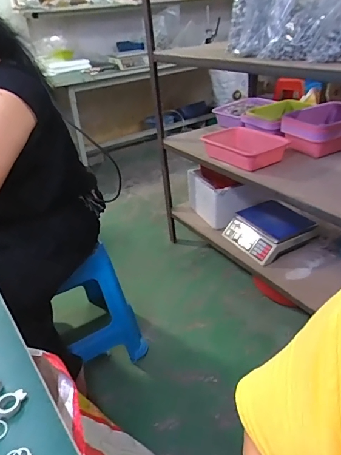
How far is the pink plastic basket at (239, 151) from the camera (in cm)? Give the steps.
Opposite edges: (201, 138), (282, 158)
Actual size ≈ 30.2 cm
Apparent size = √((282 − 201)² + (158 − 138)²) = 83 px
Focal length ≈ 360 px
Depth = focal length × actual size / apparent size = 360 × 30.2 / 83 = 131.0 cm
